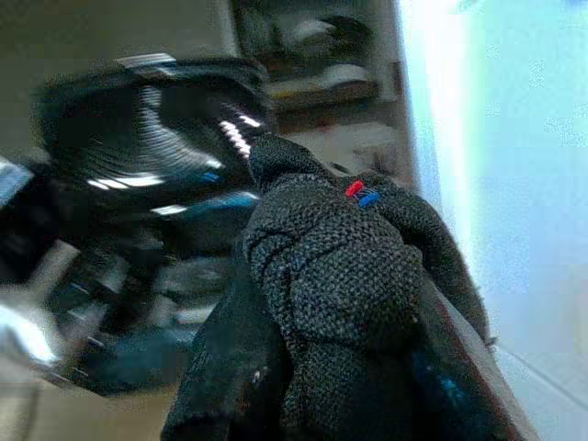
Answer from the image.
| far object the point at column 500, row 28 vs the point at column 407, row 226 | The point at column 500, row 28. |
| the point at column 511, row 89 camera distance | 0.255 metres. |
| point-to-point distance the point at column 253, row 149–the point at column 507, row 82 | 0.242 metres. |
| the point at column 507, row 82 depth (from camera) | 0.258 metres. |
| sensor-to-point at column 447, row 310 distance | 0.063 metres. |
